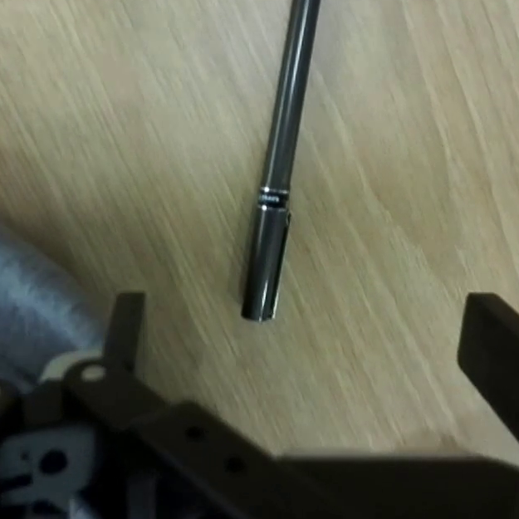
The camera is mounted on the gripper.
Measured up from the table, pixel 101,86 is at 0.0 cm.
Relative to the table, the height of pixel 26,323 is 4.3 cm.
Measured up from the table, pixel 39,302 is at 4.5 cm.
